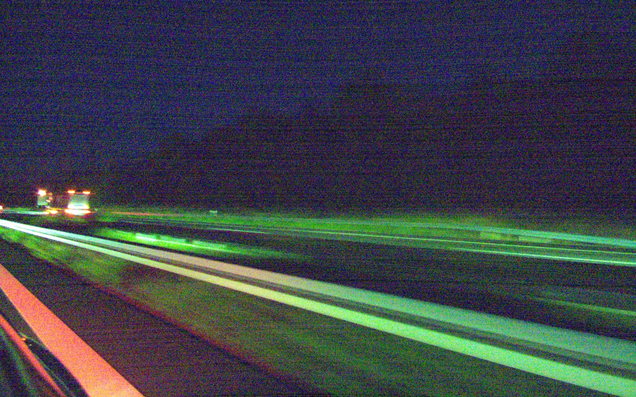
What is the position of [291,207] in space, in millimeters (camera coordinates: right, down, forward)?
(-2384, 1135, 36700)

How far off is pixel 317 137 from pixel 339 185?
899 centimetres

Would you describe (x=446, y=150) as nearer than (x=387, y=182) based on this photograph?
Yes

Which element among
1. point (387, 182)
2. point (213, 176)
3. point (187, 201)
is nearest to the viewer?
point (387, 182)

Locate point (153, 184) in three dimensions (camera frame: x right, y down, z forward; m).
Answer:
(-29.04, -2.30, 60.33)

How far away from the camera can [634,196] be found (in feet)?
64.2

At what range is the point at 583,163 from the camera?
20734 millimetres

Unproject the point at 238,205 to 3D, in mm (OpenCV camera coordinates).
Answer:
(-9659, 1025, 42642)

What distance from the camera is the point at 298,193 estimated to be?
119 feet

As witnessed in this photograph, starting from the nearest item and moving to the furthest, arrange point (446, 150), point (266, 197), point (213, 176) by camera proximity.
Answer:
point (446, 150)
point (266, 197)
point (213, 176)

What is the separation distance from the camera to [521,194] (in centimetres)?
2416

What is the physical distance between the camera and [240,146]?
45.1m

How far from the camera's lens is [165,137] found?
6074cm

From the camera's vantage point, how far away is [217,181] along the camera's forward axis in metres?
45.2

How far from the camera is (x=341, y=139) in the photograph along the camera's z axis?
33.5 m

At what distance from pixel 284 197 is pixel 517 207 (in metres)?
23.0

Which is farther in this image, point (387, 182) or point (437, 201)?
point (387, 182)

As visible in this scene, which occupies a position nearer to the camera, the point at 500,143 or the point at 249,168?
the point at 500,143

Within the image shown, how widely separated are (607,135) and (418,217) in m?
12.7

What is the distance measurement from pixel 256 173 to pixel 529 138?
2828 cm

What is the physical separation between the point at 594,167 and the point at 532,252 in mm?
13248

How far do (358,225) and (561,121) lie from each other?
1539 cm

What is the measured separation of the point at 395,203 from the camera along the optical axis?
28.3 m
